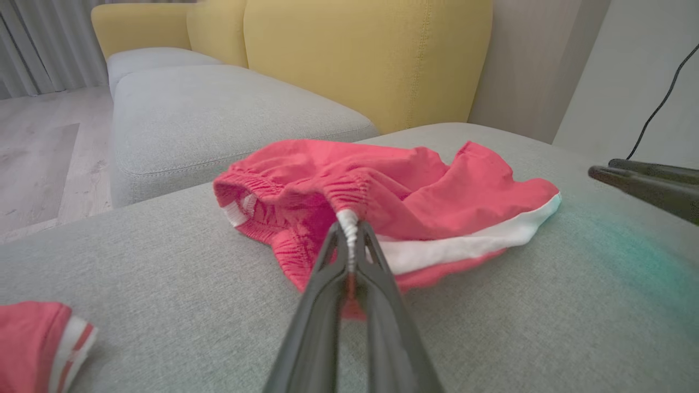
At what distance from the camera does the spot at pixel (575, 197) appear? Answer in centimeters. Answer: Around 30.3 centimetres
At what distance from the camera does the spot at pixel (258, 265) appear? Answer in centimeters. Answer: Around 19.3 centimetres
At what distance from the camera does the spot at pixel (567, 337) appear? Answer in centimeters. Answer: Around 16.1 centimetres
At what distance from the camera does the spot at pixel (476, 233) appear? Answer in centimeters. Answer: Around 20.2 centimetres
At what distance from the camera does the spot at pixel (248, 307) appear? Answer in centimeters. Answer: Around 16.4 centimetres
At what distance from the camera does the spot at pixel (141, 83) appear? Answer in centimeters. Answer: Around 84.6 centimetres
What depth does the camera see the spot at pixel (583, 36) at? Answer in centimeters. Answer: Around 64.9 centimetres
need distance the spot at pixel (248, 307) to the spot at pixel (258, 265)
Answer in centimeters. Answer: Around 3.5 centimetres
